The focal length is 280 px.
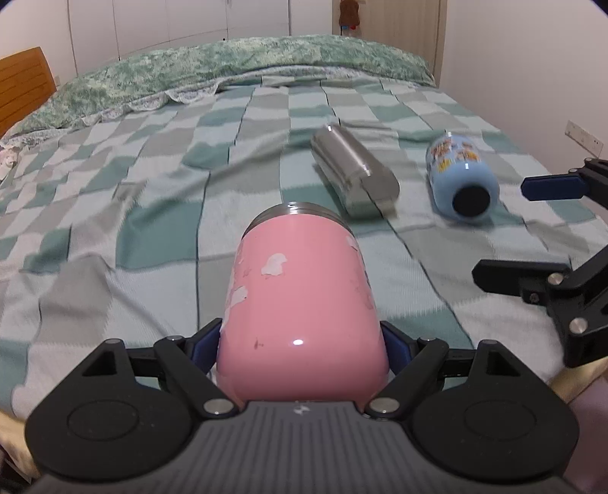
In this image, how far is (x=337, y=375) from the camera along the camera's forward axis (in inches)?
3.61

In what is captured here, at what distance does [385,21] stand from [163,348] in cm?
234.9

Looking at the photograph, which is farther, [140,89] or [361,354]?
[140,89]

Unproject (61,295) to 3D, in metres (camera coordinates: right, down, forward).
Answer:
(-0.245, 0.042, 0.208)

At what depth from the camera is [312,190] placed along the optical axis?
0.35 meters

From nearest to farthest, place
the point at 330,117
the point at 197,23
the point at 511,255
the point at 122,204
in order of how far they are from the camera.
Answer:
the point at 511,255 < the point at 122,204 < the point at 330,117 < the point at 197,23

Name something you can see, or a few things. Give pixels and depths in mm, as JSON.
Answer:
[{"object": "green-and-white checked bedspread", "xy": [152, 190], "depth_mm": 327}]

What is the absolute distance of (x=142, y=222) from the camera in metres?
0.29

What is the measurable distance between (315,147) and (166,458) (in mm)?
374

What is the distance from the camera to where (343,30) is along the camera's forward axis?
1561mm

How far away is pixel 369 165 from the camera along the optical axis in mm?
280

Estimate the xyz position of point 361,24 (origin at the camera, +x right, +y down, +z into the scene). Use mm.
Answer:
(423, -1659, 1530)

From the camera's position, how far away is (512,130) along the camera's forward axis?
1.29 metres

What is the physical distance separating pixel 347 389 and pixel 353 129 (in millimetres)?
493

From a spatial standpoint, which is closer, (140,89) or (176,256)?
(176,256)

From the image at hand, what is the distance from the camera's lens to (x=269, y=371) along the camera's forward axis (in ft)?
0.30

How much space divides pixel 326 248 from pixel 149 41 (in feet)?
7.43

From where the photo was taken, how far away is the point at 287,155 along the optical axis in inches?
16.19
